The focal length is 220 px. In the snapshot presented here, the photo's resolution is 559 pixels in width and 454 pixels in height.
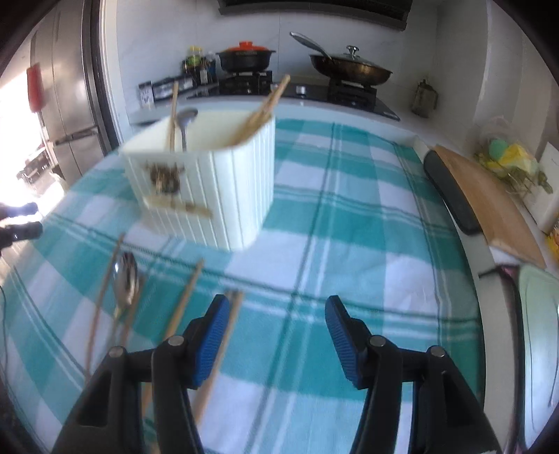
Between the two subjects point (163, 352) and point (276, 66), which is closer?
point (163, 352)

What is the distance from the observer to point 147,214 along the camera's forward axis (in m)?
0.236

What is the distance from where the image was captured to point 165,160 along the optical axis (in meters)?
0.164

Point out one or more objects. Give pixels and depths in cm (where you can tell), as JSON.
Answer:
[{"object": "orange-red lid", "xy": [250, 47]}, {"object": "cream ribbed utensil box", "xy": [224, 182], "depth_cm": 17.2}]

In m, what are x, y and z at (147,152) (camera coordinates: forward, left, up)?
(0.161, 0.120, 0.083)

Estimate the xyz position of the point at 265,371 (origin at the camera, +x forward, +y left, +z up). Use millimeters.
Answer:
(161, 10, -111)

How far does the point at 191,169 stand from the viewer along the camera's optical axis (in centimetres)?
16.6

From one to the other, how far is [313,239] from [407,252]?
129 mm

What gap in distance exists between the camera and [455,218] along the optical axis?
263 mm

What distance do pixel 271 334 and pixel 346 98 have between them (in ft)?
2.534

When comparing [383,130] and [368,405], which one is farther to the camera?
[383,130]

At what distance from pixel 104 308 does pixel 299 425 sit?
0.238 m

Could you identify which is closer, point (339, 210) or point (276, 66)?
point (339, 210)

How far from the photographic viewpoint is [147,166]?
0.173 meters

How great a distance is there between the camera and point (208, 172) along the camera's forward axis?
165mm

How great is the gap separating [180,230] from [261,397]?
0.199m

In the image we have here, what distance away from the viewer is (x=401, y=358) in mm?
61

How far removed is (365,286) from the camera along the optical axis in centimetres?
21.6
